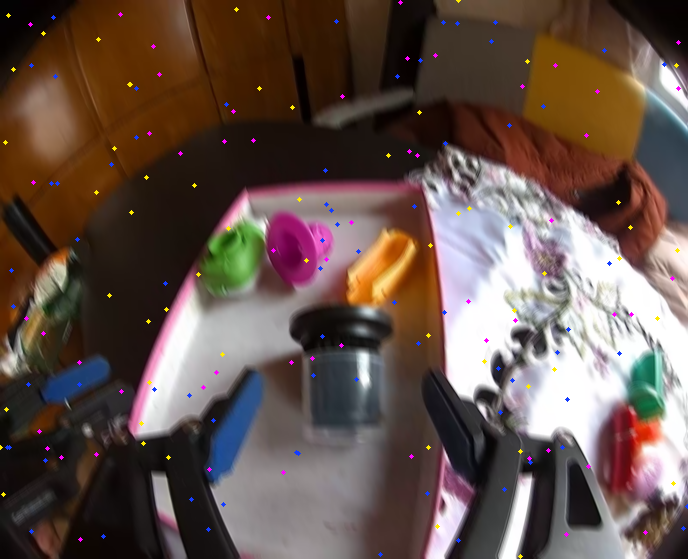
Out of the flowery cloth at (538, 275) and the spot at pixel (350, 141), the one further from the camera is the spot at pixel (350, 141).
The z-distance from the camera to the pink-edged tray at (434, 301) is 160 mm.
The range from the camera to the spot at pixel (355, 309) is 123 mm.
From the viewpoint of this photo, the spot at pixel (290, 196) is 253 mm away.
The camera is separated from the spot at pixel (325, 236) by 203 mm.
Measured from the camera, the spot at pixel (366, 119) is 651 mm away.
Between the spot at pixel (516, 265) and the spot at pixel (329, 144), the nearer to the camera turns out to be the spot at pixel (516, 265).
